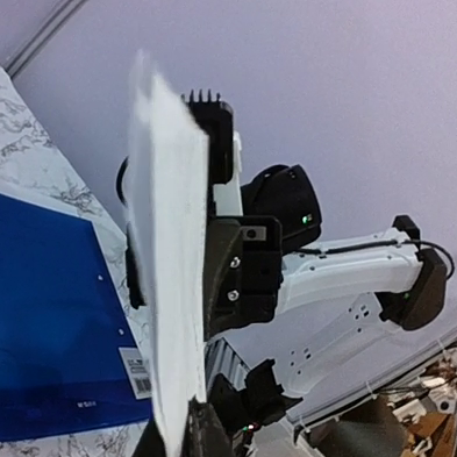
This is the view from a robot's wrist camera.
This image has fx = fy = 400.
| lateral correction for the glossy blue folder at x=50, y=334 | Left. |
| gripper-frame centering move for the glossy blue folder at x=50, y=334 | 14.8 cm to the left, then 20.5 cm down. |
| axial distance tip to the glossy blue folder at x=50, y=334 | 25.4 cm. |
